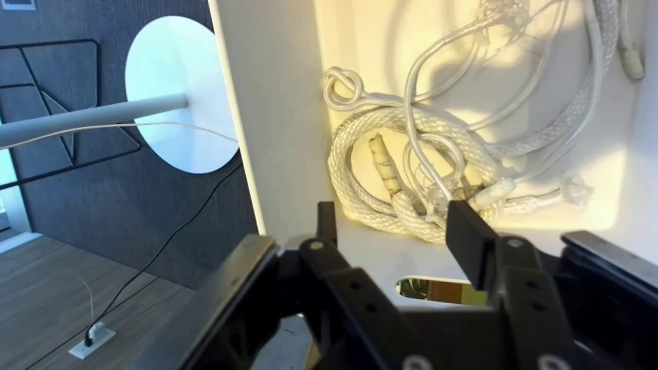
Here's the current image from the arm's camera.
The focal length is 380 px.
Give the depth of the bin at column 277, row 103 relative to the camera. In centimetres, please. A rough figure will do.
32 centimeters
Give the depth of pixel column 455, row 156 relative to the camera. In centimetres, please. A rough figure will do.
37 centimeters
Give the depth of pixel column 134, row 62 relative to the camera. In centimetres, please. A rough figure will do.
141 centimeters
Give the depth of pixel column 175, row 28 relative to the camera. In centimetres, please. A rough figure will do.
128 centimeters
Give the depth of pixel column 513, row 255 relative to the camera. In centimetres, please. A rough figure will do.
12 centimeters
